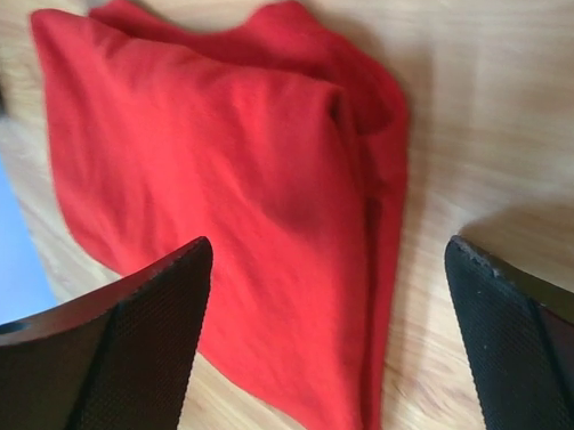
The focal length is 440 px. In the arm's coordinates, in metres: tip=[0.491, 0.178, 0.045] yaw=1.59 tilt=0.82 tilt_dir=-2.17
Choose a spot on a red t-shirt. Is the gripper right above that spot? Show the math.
Red t-shirt: at (215, 145)
Going straight down, the gripper lands at: (330, 248)
Gap right in the image ≈ -0.052 m
Gap up in the image ≈ 0.026 m
Image right, in the arm's axes = (cos(yaw), sin(yaw)) = (cos(1.59), sin(1.59)) = (-0.019, 1.000)
Image up, in the arm's axes = (-sin(yaw), cos(yaw)) = (-1.000, -0.019)
Move = gap right × image right + gap up × image up = -0.052 × (-0.019, 1.000) + 0.026 × (-1.000, -0.019) = (-0.025, -0.052) m
New position = tip + move = (0.491, 0.178) + (-0.025, -0.052) = (0.466, 0.126) m
Length of the move = √((-0.025)² + (-0.052)²) = 0.058 m
Lined up (within 0.02 m)? 0.058 ≥ 0.02, so no
